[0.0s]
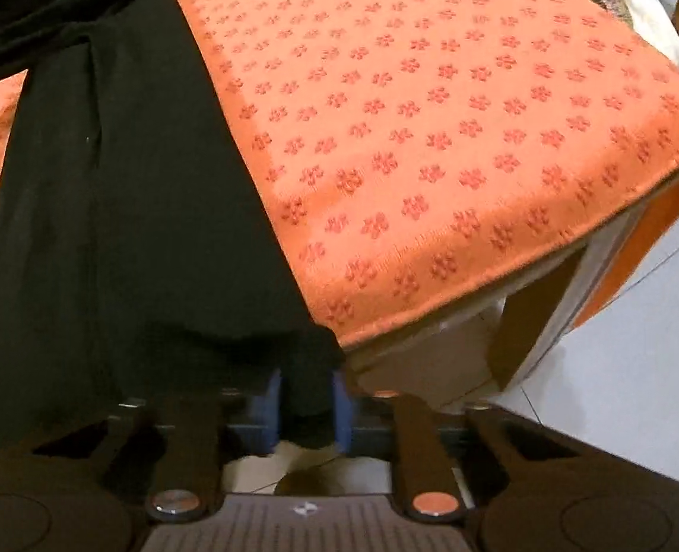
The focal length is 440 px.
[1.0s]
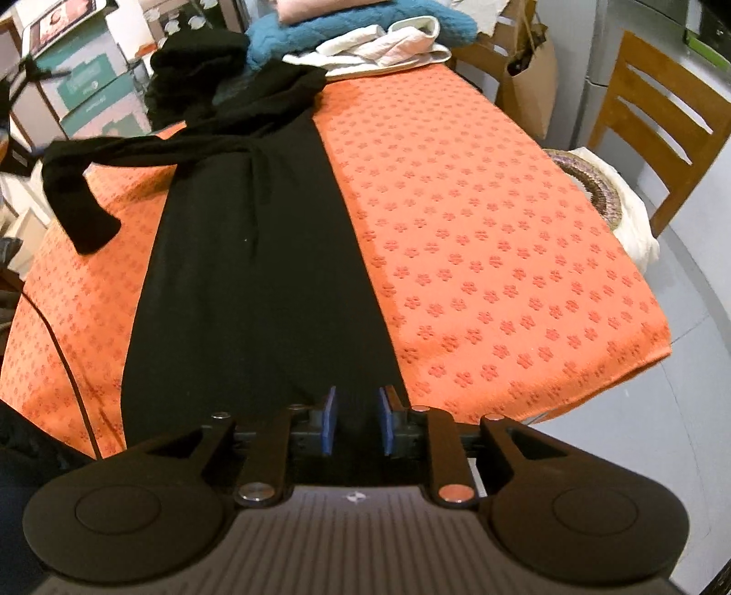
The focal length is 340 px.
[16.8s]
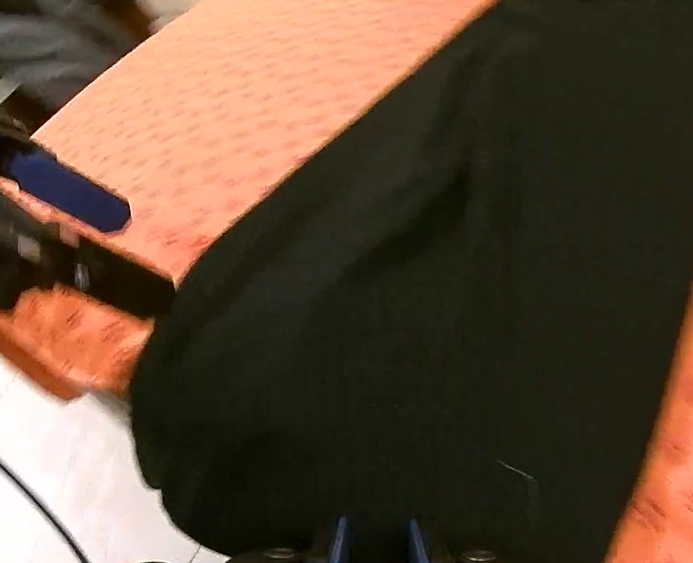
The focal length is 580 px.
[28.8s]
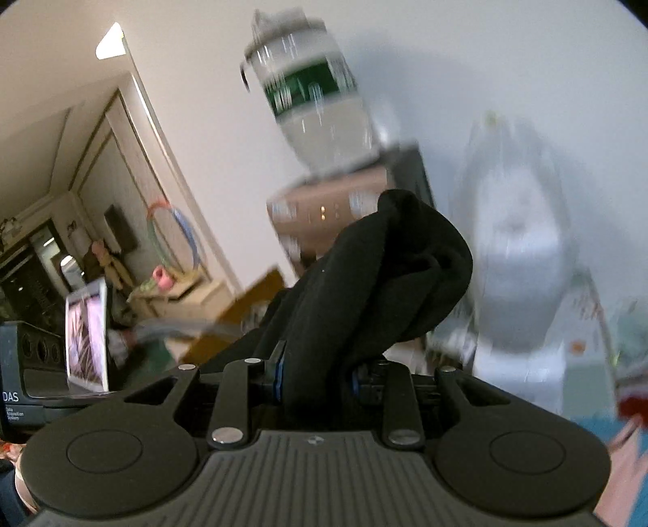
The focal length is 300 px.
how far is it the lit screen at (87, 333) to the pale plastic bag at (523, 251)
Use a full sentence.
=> The direct distance between the lit screen at (87, 333) and the pale plastic bag at (523, 251) works out to 51.5 cm.
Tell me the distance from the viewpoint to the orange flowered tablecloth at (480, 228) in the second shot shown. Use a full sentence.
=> The z-distance from the camera to the orange flowered tablecloth at (480, 228) in the second shot shown is 27.3 cm.
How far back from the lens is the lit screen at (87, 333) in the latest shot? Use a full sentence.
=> The camera is separated from the lit screen at (87, 333) in the latest shot by 29.9 cm.
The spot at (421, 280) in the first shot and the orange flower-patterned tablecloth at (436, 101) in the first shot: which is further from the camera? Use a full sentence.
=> From the camera's viewpoint, the farther of the spot at (421, 280) in the first shot and the orange flower-patterned tablecloth at (436, 101) in the first shot is the orange flower-patterned tablecloth at (436, 101) in the first shot.
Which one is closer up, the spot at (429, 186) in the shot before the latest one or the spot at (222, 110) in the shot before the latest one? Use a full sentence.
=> Of the spot at (429, 186) in the shot before the latest one and the spot at (222, 110) in the shot before the latest one, the shallower in depth is the spot at (429, 186) in the shot before the latest one.
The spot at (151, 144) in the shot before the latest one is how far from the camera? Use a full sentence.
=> From the look of it, the spot at (151, 144) in the shot before the latest one is 41.1 cm from the camera.
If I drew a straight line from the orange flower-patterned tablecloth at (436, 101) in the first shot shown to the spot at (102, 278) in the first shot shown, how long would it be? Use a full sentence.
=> The segment joining the orange flower-patterned tablecloth at (436, 101) in the first shot shown and the spot at (102, 278) in the first shot shown has a length of 18.1 cm.
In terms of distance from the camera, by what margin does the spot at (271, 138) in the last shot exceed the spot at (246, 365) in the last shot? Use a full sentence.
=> From the viewpoint, the spot at (271, 138) in the last shot is farther than the spot at (246, 365) in the last shot by approximately 65.6 cm.
